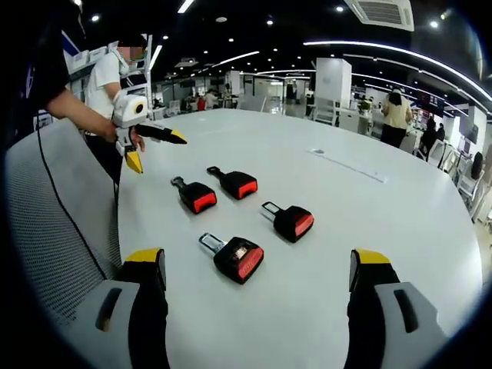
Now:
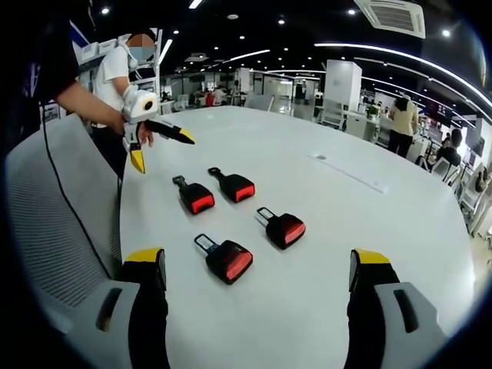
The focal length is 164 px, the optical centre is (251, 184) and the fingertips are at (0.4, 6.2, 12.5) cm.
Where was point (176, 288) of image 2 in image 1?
[181, 291]
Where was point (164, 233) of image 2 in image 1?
[166, 234]
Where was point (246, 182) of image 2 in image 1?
[248, 178]
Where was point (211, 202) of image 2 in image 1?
[213, 200]
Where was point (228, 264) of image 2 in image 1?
[239, 261]
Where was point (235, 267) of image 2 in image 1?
[247, 265]
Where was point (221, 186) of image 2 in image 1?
[221, 184]
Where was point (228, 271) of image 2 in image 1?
[240, 269]
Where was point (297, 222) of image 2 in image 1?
[305, 214]
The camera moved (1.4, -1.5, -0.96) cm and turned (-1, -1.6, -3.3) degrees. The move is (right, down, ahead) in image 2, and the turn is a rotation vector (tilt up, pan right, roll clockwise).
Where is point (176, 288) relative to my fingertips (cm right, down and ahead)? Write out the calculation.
In image 1: (181, 291)
Lens distortion: too large to triangulate
Depth by eye ≈ 17.1 cm
Right of the camera ≈ -10.2 cm
Down from the camera ≈ 14.2 cm
Offset = (right, down, depth) − fingertips = (-10.2, 14.2, 17.1) − (0.4, 6.2, 12.5) = (-10.6, 8.0, 4.6) cm
Between the fingers? no
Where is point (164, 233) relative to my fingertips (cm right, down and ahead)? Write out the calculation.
In image 1: (166, 234)
Lens distortion: too large to triangulate
Depth by eye ≈ 25.4 cm
Right of the camera ≈ -15.6 cm
Down from the camera ≈ 8.8 cm
Offset = (right, down, depth) − fingertips = (-15.6, 8.8, 25.4) − (0.4, 6.2, 12.5) = (-16.0, 2.6, 12.9) cm
Between the fingers? no
